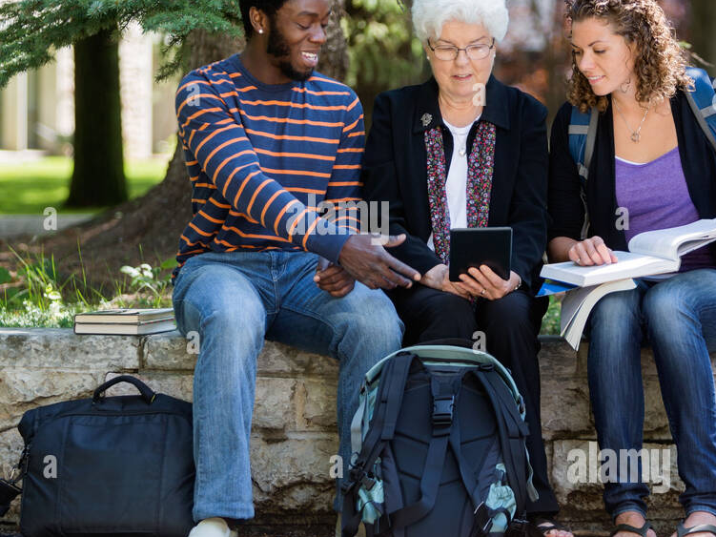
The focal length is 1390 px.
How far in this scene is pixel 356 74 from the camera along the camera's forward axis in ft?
32.8

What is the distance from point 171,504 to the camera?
4.27 m

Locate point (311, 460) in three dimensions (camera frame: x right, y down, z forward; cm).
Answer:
(-16, 67, 487)

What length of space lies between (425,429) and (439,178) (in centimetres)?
97

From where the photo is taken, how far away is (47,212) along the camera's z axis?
6965mm

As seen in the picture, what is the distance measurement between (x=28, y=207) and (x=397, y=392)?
9.35 meters

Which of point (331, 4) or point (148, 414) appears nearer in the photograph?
point (148, 414)

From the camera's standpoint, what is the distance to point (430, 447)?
4.15m

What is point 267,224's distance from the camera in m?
4.38

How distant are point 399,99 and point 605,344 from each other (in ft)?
3.61

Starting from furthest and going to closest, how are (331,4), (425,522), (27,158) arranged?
(27,158) > (331,4) > (425,522)

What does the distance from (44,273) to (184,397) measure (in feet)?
6.90

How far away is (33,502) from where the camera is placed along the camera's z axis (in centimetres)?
432

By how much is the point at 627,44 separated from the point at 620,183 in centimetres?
47

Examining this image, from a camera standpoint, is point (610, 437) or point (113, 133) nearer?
point (610, 437)

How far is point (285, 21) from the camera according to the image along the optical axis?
460cm

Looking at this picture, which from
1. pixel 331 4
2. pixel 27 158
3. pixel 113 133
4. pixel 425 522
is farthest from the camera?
pixel 27 158

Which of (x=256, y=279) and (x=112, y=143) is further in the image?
(x=112, y=143)

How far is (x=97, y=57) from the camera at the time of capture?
11573mm

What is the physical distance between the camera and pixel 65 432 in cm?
435

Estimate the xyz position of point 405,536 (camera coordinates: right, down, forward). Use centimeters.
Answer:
(14, 80, 415)

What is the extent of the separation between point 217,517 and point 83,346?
914 mm

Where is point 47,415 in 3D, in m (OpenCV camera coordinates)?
(-0.99, 0.47, 4.42)
